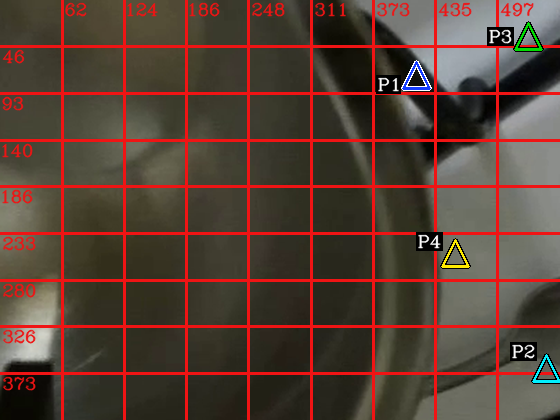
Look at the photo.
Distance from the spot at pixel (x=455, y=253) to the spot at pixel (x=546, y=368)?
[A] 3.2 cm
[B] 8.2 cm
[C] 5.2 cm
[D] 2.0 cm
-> C
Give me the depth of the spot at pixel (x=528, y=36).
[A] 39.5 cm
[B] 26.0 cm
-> B
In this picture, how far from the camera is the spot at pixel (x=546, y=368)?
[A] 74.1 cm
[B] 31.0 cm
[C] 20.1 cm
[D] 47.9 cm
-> B
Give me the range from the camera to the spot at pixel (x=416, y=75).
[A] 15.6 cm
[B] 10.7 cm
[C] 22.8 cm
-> C
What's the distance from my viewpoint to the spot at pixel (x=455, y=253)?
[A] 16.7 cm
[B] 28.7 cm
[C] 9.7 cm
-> B
